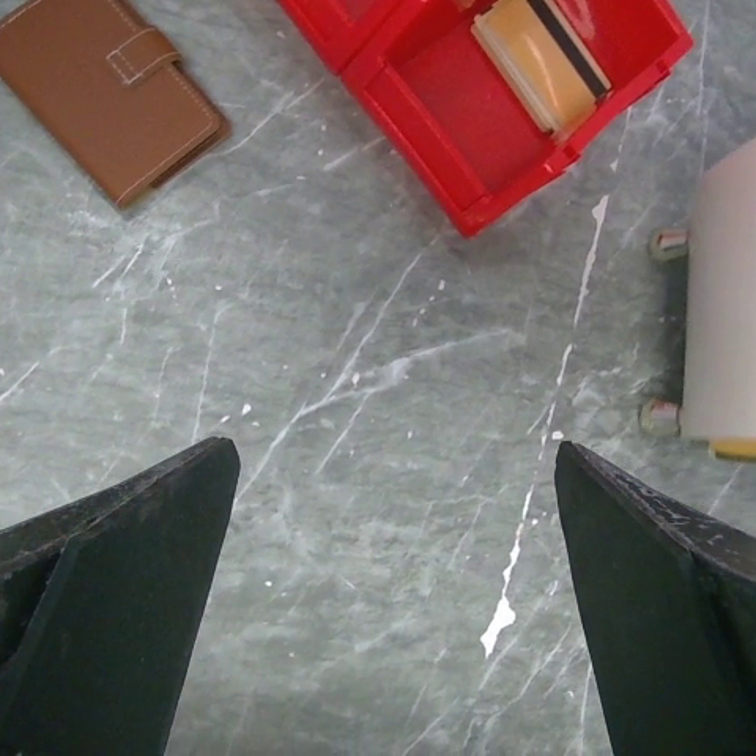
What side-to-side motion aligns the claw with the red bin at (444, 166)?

1.1 cm right

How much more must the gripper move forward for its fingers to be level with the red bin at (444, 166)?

approx. 24.8 cm

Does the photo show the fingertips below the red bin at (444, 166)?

yes

